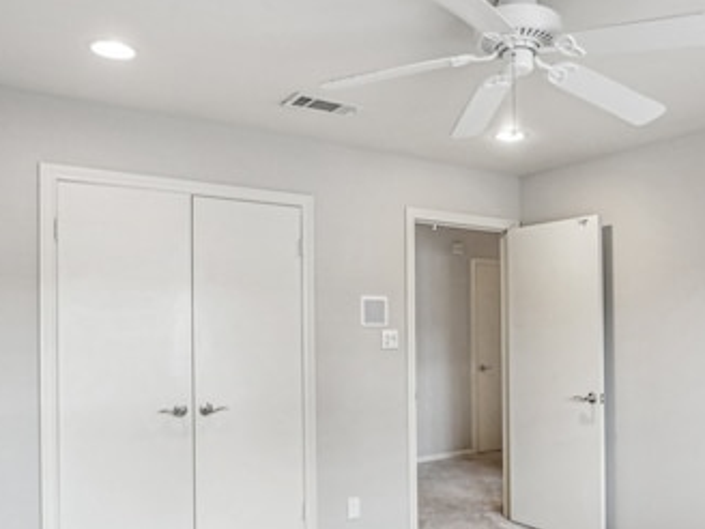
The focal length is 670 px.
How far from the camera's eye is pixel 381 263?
14.0 ft

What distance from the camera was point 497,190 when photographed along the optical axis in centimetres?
474

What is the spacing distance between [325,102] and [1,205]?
1.54m

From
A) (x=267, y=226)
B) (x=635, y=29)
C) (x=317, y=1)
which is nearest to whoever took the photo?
(x=635, y=29)

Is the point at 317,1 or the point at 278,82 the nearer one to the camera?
the point at 317,1

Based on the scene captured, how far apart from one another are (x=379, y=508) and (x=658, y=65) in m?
2.93

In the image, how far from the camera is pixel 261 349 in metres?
3.87

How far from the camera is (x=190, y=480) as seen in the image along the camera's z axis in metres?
3.64

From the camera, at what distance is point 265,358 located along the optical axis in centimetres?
388

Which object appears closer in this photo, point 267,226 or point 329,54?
point 329,54

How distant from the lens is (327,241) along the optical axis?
412cm

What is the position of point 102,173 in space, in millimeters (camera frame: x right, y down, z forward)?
(-1187, -430, 3596)

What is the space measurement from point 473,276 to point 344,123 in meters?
3.88

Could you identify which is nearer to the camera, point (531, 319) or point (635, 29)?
point (635, 29)

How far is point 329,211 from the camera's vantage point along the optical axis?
4.14m

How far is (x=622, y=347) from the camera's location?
3929 millimetres

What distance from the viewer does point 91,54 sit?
9.90 ft

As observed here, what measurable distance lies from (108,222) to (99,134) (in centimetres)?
43

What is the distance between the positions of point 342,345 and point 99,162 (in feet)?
5.23

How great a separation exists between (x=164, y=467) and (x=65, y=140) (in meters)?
1.67

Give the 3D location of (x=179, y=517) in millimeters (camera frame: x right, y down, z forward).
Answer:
(-877, 1319, 3601)

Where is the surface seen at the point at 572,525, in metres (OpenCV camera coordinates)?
(1.39, 1.65, 3.98)

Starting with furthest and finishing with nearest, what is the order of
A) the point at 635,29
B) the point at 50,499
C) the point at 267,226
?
the point at 267,226, the point at 50,499, the point at 635,29
